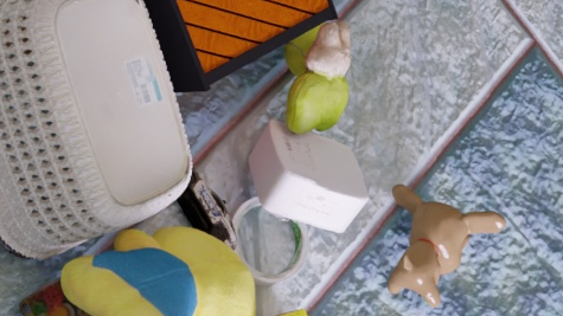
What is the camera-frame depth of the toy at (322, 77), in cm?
110.1
